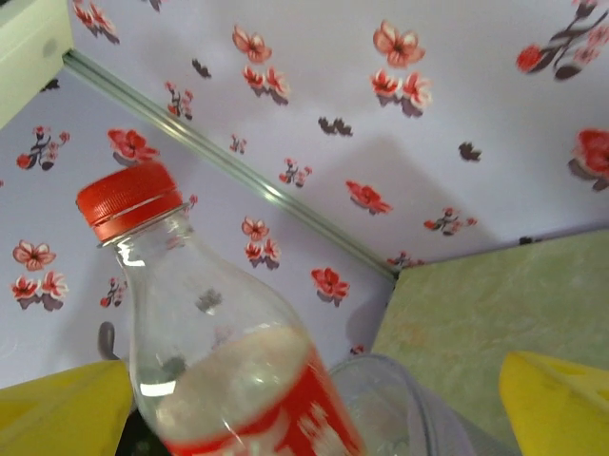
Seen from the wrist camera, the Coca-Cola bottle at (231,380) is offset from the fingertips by 0.025 m left.
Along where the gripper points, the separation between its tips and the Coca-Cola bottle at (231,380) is 0.015 m.
